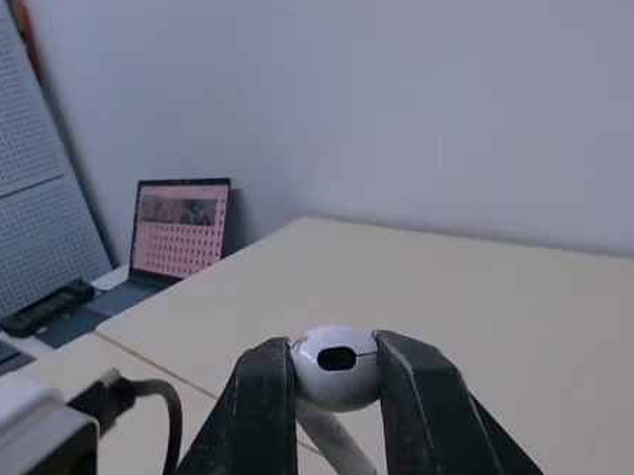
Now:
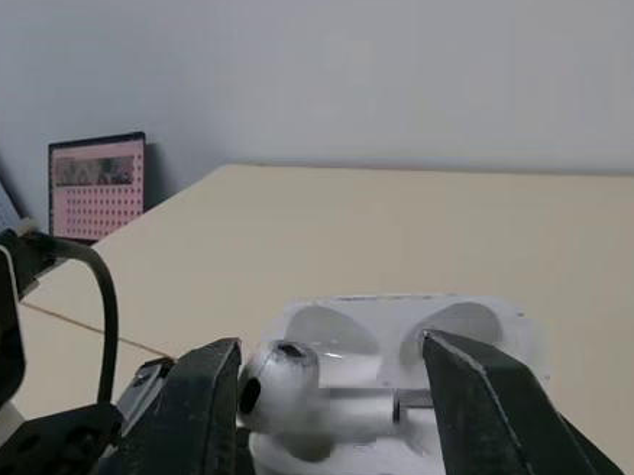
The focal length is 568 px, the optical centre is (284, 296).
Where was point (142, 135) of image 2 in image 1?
[228, 181]
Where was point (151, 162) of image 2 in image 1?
[234, 207]
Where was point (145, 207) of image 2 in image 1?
[223, 252]
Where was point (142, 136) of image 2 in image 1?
[227, 182]
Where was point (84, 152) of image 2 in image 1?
[171, 192]
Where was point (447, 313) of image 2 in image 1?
moved
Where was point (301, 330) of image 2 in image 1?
moved
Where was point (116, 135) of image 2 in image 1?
[203, 178]
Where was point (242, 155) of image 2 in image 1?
[322, 209]
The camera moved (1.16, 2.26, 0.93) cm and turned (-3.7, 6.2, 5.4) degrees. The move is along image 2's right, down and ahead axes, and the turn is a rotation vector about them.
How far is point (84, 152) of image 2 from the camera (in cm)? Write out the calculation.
Same point in image 1: (171, 192)
Lens distortion: small
With the camera's turn undone = (171, 192) rotated by (3.7, -6.2, -5.4) degrees = (92, 165)
Shift in y = 165 − 152 = 13 px
Pixels from centre = 165 − 296 = -131 px
Depth = (focal length × move down − pixels from centre × move ahead) / shift = (568 × 2.26 − (-131) × 0.93) / 13 = (1283.68 − (-121.83)) / 13 = 1405.51 / 13 = 108.1 cm
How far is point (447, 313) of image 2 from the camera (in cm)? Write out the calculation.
Same point in image 1: it moved, so can't triangulate
Estimated depth ≈ 10.9 cm
